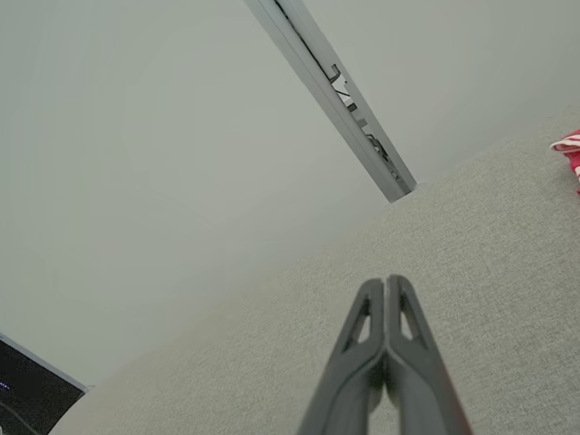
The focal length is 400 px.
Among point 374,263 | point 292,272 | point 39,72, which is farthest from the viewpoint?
point 39,72

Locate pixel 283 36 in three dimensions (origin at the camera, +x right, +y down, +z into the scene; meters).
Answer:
(-0.008, -0.290, 0.687)

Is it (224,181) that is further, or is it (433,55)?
(224,181)

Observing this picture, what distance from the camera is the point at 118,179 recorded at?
0.859 metres

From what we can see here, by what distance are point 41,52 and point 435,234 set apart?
734 mm

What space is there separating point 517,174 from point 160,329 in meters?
0.918

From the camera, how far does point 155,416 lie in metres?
0.429

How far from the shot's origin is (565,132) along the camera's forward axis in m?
0.340

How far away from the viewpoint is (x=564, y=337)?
0.184 metres

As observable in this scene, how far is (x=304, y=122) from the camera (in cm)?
74.3

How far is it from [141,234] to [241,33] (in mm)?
452

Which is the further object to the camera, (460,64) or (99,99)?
(99,99)

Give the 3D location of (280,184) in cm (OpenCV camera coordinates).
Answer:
(-1.7, -6.3, 80.5)

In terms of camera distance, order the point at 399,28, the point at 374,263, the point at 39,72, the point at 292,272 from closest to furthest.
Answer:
the point at 374,263, the point at 292,272, the point at 399,28, the point at 39,72

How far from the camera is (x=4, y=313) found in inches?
42.33

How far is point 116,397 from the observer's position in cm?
56.6

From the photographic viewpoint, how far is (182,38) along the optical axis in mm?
719

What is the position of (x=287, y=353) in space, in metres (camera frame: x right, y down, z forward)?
(-0.003, 0.118, 0.348)

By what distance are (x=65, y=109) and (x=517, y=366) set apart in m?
0.842

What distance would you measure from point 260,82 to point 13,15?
1.289 ft

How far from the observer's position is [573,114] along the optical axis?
360mm

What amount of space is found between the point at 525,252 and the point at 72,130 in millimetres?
811

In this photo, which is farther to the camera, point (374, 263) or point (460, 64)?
point (460, 64)
